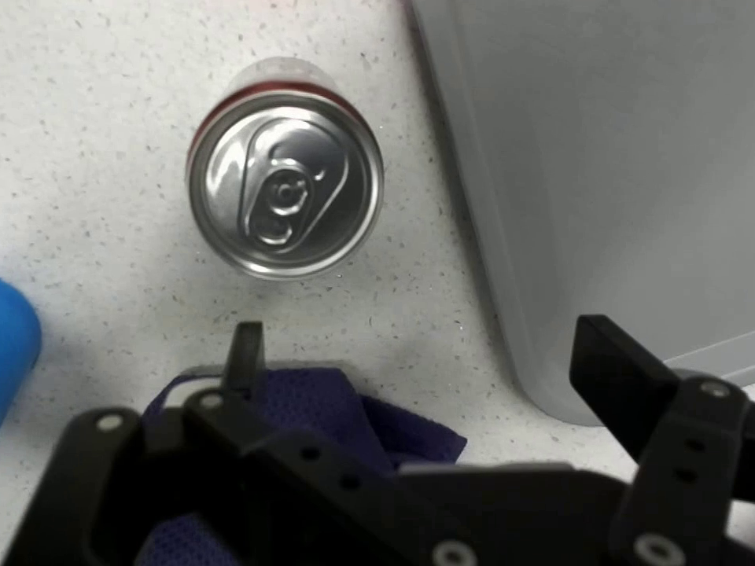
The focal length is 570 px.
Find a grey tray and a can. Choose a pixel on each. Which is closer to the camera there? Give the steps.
Grey tray: at (625, 104), depth ~ 25.4 cm
Can: at (283, 156), depth ~ 15.2 cm
Compare the depths: 15.2 < 25.4
Closer to the camera: can
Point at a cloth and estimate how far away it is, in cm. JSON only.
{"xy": [391, 437], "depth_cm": 31.1}
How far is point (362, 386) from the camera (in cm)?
31.1
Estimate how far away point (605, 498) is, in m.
0.087
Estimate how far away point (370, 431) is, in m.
0.284
